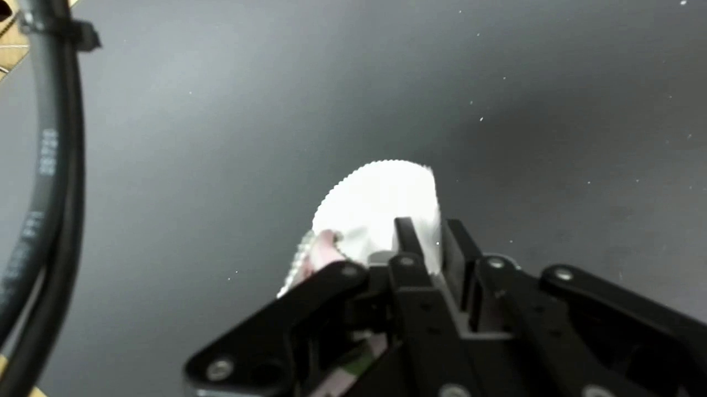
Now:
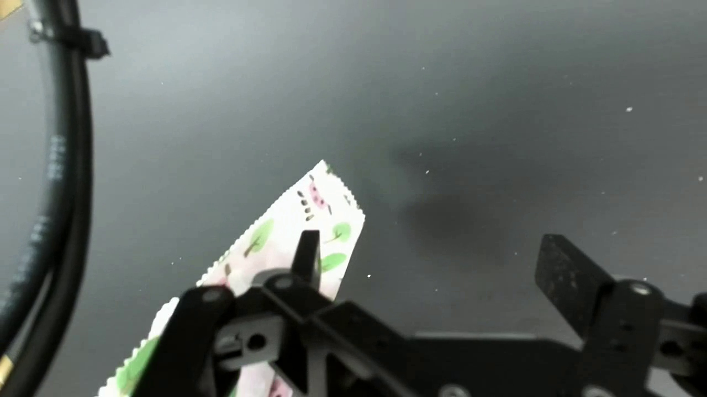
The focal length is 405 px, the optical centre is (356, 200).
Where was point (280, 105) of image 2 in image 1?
[317, 86]
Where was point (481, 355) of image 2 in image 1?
on the gripper
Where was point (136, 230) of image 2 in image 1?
[187, 252]
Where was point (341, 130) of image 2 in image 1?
[384, 98]
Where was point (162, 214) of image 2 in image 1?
[211, 229]
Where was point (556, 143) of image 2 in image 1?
[611, 58]
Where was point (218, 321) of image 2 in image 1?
on the gripper
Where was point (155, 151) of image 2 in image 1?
[194, 165]
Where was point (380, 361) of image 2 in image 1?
on the gripper
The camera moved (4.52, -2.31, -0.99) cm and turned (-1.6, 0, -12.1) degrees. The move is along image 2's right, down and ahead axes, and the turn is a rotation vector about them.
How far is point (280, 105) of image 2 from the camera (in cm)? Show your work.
In image 1: (317, 86)
Lens distortion: small
With the camera's turn undone = (317, 86) rotated by (1.6, 0, 12.1) degrees = (343, 68)
Disparity in x = 343 - 280 = 63 px
Pixels from centre = 343 - 356 = -13 px
Depth = (focal length * move right - pixels from centre * move ahead) / disparity = (405 * 4.52 - (-13) * (-0.99)) / 63 = (1830.6 - 12.87) / 63 = 1817.73 / 63 = 28.9 cm
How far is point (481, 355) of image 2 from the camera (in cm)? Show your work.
In image 1: it moves with the camera, so can't triangulate
Depth by eye: about 9.0 cm
